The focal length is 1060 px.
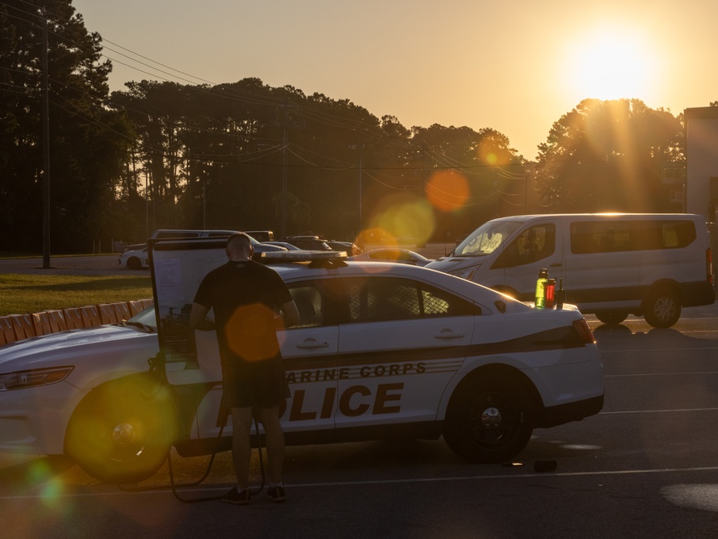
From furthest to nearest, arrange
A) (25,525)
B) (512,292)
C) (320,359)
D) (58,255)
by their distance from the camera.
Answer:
(58,255)
(512,292)
(320,359)
(25,525)

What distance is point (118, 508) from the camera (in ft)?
23.4

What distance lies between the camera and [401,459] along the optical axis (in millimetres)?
8718

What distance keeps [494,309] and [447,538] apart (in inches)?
106

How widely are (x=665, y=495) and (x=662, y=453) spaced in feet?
4.82

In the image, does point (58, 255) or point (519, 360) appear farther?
point (58, 255)

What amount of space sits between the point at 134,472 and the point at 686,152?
53.6 metres

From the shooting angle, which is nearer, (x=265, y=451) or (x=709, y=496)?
(x=709, y=496)

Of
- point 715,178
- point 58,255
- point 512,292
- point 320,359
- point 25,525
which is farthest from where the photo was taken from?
point 58,255

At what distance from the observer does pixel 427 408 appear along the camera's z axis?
27.0 feet

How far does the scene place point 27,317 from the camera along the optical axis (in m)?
17.5

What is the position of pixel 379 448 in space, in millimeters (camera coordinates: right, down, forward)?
(183, 1561, 9207)

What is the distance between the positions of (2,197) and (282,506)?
72.1 meters

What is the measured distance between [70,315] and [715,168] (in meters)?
45.0

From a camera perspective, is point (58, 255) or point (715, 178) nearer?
point (715, 178)

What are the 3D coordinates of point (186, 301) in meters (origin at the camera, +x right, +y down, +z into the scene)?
(-1.32, 0.24, 8.07)

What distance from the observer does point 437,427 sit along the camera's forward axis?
27.2 feet

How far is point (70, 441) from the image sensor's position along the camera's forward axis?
768 centimetres

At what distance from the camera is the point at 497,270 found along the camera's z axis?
1903 cm

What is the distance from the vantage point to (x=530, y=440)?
9346 millimetres

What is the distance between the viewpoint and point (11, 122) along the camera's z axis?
72678 mm

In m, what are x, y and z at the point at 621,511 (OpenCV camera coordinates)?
(1.71, 1.57, 6.92)

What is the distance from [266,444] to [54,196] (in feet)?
240
